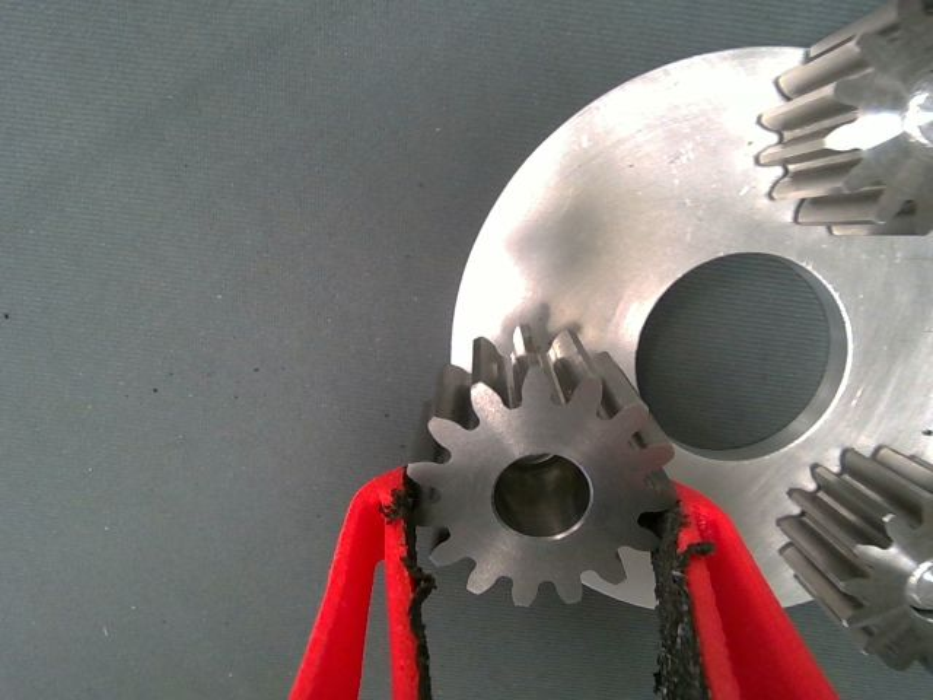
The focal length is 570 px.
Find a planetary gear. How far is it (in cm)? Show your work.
Pixel: (540, 487)
Edge pixels: (428, 428), (659, 511)
Size in pixels = √((659 − 428)² + (511 − 428)²) = 245 px
Real size ≈ 3.8 cm
Depth = focal length × real size ÷ size in pixels = 570 × 3.8 ÷ 245 = 8.8 cm
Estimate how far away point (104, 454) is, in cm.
15.1
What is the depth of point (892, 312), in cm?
13.6
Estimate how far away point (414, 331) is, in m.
0.143
